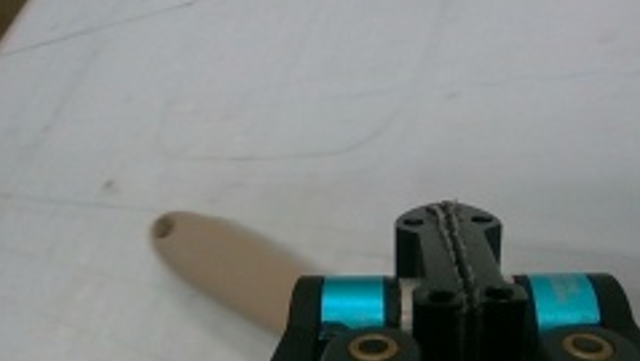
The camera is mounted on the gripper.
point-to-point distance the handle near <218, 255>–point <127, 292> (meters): 0.058
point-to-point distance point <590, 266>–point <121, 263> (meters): 0.185
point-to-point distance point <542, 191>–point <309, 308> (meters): 0.083
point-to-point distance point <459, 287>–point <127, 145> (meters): 0.249
